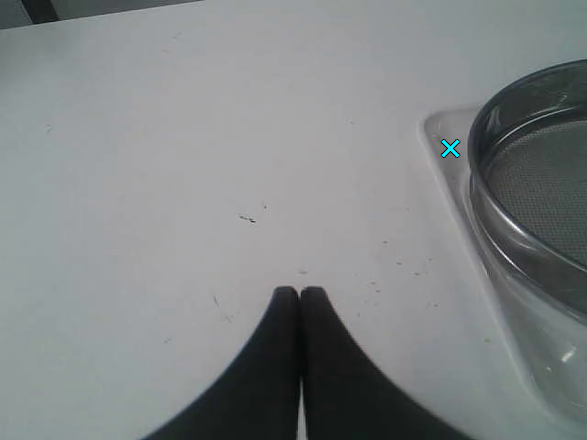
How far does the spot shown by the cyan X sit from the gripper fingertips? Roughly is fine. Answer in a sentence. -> The gap from the gripper tips to the spot shown by the cyan X is around 267 millimeters.
